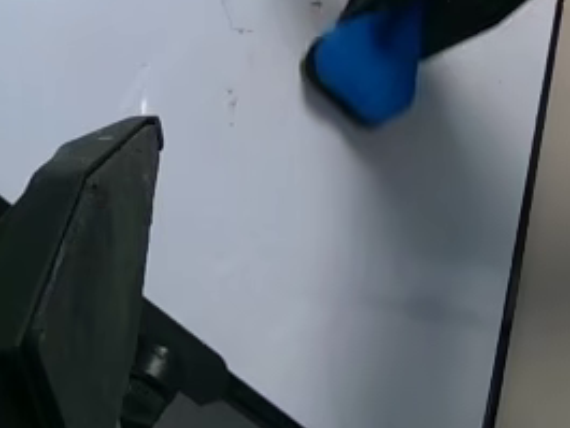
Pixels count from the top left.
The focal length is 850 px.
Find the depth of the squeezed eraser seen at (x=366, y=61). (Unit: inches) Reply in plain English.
Approximately 4.2 in.
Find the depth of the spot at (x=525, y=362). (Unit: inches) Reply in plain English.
Approximately 4.7 in.
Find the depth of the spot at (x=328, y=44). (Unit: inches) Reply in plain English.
Approximately 4.2 in.
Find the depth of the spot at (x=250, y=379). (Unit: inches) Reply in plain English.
Approximately 3.4 in.
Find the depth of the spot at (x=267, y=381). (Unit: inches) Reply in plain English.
Approximately 3.4 in.
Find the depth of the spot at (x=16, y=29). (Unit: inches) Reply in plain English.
Approximately 3.2 in.
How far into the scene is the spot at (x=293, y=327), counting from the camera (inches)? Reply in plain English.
Close to 3.6 in.
